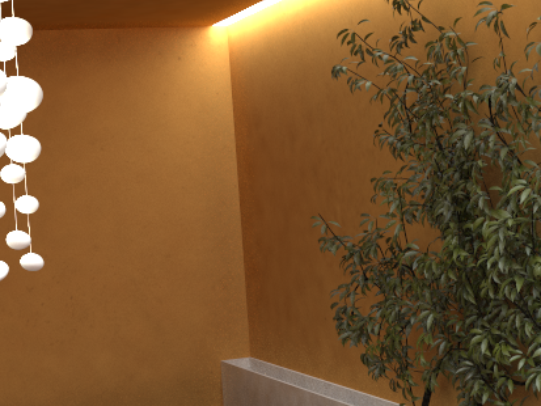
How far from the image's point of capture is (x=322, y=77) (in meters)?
7.52

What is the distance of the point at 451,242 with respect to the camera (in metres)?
5.27

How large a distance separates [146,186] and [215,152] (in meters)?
0.62

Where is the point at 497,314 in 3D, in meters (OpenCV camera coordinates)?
(1.03, 0.51, 5.42)

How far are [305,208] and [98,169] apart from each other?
5.68 ft

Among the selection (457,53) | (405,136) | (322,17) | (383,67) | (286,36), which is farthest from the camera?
(286,36)

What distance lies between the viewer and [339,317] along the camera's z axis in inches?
256

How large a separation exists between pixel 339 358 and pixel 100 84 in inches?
110

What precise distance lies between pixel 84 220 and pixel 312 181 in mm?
1892

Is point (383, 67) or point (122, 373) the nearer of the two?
point (383, 67)

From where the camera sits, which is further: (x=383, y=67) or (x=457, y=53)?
(x=383, y=67)

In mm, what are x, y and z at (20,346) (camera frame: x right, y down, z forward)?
(-1841, 1056, 8432)

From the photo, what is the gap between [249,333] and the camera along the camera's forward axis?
9090mm

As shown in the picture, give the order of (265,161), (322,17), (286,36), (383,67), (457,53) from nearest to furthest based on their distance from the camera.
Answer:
1. (457,53)
2. (383,67)
3. (322,17)
4. (286,36)
5. (265,161)

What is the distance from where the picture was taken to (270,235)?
28.0ft

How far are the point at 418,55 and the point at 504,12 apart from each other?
84 cm

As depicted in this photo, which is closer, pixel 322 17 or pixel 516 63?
pixel 516 63

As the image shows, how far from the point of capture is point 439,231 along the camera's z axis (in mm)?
6301

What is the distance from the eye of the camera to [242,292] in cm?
910

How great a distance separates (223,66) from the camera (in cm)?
905

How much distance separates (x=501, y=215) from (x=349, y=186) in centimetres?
232

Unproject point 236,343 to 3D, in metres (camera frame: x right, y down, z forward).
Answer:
(-0.27, 1.10, 9.07)

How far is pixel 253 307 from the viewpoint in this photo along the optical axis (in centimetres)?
897
